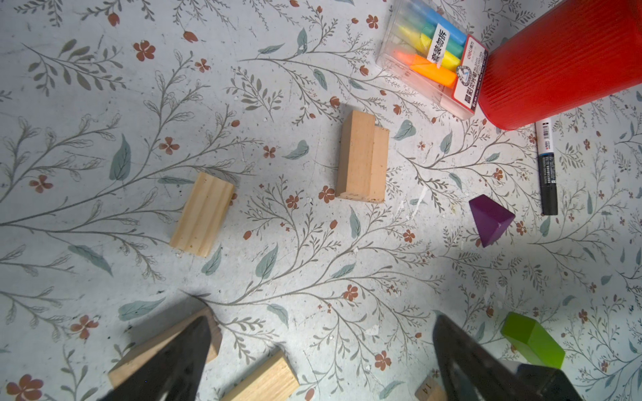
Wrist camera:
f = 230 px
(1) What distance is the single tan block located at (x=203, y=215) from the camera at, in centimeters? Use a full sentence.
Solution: Measured from the camera, the single tan block located at (x=203, y=215) is 18.3 cm away.
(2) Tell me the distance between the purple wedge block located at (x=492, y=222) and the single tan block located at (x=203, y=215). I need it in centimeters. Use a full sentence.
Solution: Taking depth into account, the purple wedge block located at (x=492, y=222) and the single tan block located at (x=203, y=215) are 30.5 cm apart.
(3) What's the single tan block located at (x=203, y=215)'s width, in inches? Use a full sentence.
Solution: Side to side, the width of the single tan block located at (x=203, y=215) is about 1.2 in.
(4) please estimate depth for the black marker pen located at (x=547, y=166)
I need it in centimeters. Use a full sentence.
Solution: The distance from the camera to the black marker pen located at (x=547, y=166) is 31.7 cm.
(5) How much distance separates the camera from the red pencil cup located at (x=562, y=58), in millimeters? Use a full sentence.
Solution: The red pencil cup located at (x=562, y=58) lies at roughly 223 mm from the camera.
